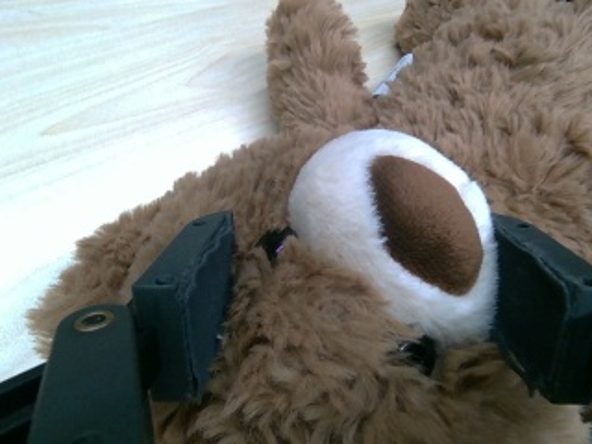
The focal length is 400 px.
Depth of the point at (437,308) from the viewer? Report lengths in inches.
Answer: approx. 3.4 inches
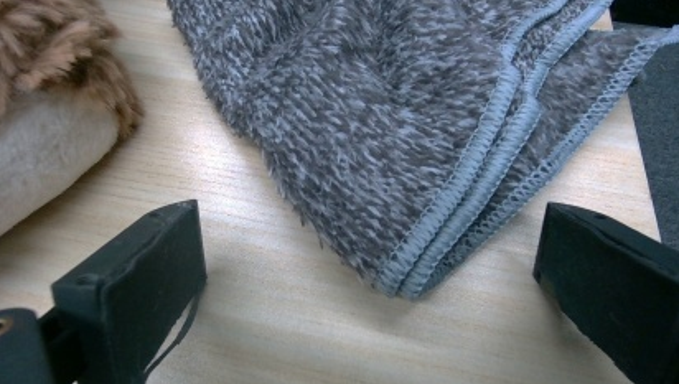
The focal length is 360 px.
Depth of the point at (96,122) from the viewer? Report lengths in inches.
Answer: approx. 3.8 inches
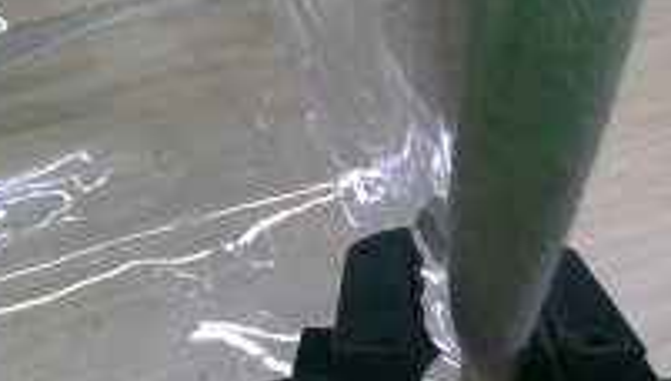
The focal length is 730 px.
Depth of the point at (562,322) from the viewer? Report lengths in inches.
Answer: approx. 3.2 inches
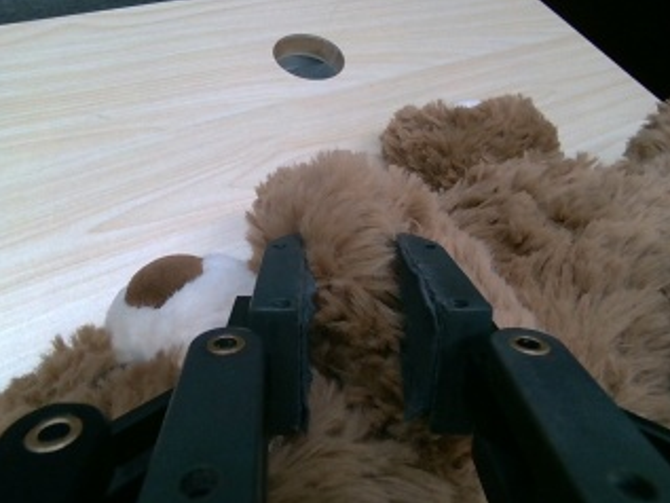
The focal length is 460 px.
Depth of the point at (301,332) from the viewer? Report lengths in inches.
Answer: approx. 3.2 inches
